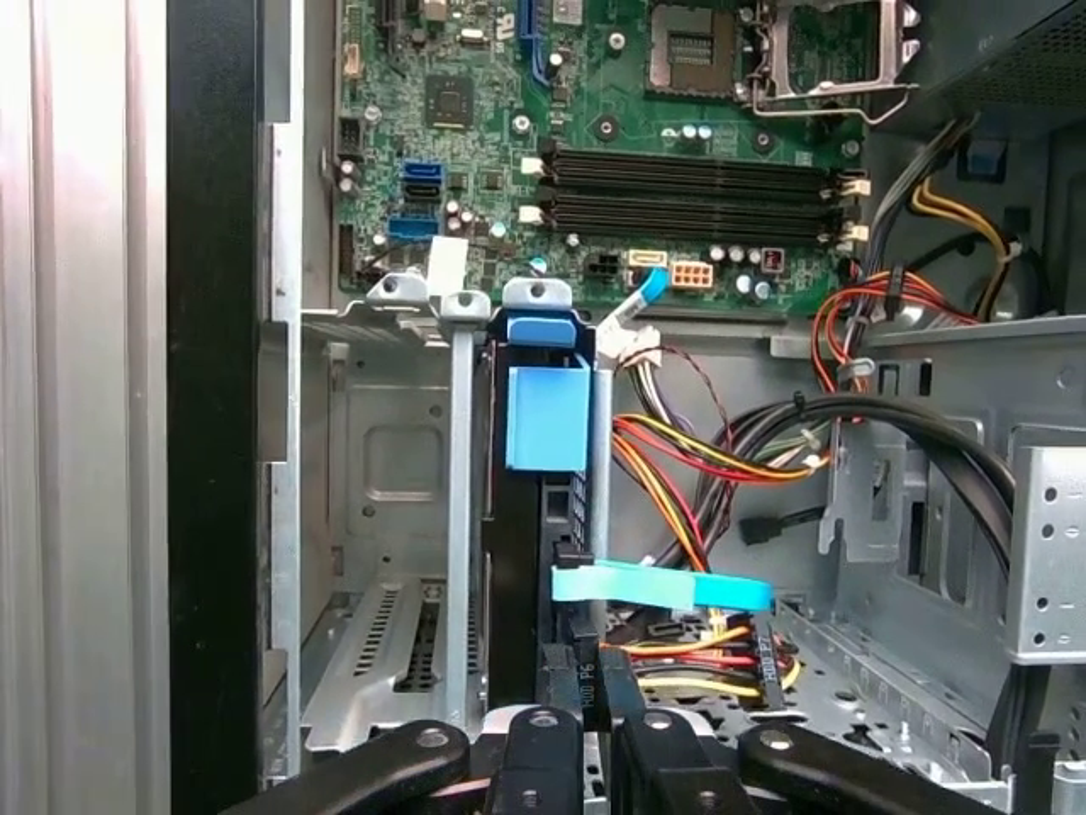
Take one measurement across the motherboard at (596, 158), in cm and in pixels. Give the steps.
True size: about 24.1 cm
Edge pixels: (338, 158), (859, 158)
Size in the image = 859 - 338 = 521 px
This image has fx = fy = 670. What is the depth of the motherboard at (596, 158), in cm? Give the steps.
Depth = focal length * true size / size in the image = 670 * 24.1 / 521 = 31.0 cm
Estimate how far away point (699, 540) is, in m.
0.264
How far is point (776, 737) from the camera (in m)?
0.103
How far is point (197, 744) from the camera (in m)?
0.149
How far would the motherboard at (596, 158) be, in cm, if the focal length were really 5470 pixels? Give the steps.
Depth = focal length * true size / size in the image = 5470 * 24.1 / 521 = 253.0 cm
